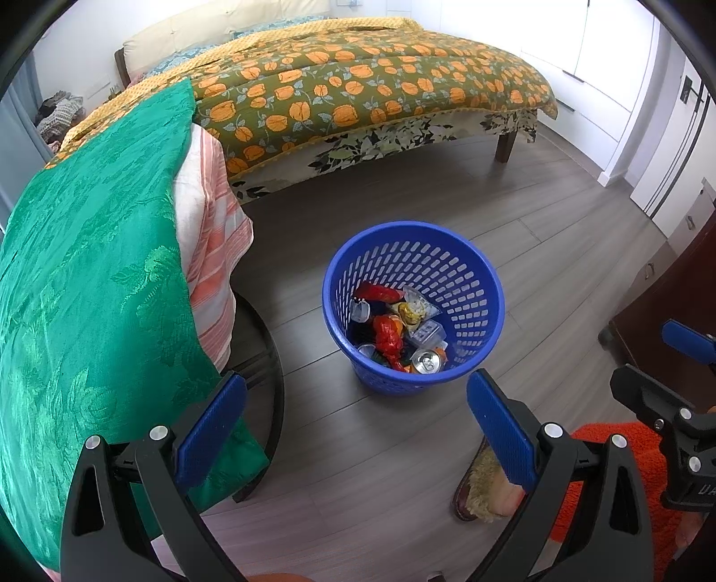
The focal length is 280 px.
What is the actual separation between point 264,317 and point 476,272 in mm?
460

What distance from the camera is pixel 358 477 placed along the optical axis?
1.499ft

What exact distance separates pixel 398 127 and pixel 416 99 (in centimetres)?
13.4

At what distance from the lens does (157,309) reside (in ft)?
0.35

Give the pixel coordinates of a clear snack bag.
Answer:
(416, 307)

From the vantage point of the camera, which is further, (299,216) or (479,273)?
(299,216)

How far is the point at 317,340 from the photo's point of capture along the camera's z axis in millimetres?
582

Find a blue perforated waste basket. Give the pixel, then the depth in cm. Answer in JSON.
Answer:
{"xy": [466, 273], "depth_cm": 42.0}

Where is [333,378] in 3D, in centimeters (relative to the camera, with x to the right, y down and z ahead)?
(-5.0, 16.5, 55.3)

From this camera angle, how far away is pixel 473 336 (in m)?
0.41

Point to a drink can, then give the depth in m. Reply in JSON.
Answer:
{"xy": [428, 361], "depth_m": 0.491}

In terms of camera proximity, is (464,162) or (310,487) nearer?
(310,487)

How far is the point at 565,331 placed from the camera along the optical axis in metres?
0.57

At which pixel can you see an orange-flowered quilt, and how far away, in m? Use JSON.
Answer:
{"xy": [358, 90], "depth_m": 0.426}

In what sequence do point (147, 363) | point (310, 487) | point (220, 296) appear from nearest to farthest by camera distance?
point (147, 363)
point (220, 296)
point (310, 487)

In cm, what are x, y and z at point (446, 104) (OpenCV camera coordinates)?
(20.5, -44.8, 49.0)

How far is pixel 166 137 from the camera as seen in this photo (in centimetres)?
20.6

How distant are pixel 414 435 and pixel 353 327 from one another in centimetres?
25.2

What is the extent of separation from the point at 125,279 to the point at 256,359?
468 mm

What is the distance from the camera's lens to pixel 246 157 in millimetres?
429

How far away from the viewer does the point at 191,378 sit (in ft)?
0.38
